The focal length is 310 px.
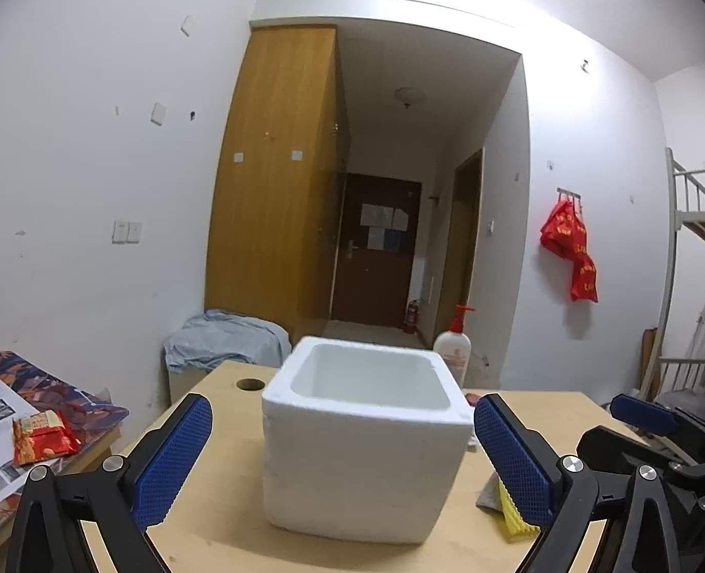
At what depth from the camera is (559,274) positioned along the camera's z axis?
1.625 m

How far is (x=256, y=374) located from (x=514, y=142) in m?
2.085

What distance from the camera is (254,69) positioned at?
1.630 m

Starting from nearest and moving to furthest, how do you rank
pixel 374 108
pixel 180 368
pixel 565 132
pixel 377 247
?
pixel 180 368
pixel 565 132
pixel 374 108
pixel 377 247

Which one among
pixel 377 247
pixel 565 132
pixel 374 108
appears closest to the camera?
pixel 565 132

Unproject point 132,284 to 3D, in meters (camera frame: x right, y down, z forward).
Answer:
(-0.913, -0.021, 1.083)

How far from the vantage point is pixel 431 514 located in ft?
0.759

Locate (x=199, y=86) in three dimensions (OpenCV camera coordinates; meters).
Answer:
(-0.784, -1.067, 1.259)

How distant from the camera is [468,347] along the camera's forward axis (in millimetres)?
585

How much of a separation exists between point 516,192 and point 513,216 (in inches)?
6.27

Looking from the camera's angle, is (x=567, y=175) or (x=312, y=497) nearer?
(x=312, y=497)

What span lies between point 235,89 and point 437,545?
2.260m

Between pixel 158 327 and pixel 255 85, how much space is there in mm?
1559

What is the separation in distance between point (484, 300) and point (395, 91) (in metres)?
2.050

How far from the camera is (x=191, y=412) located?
8.8 cm

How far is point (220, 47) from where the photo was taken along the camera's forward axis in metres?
1.311

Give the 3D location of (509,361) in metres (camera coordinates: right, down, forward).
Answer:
(0.955, 0.439, 1.696)

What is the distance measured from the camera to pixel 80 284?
77.1 centimetres

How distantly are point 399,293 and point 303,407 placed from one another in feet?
13.717

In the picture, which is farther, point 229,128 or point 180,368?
point 229,128

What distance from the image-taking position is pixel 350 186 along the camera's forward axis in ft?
13.812

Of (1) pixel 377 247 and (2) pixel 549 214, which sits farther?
(1) pixel 377 247

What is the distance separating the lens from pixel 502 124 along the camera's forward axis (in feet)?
6.388
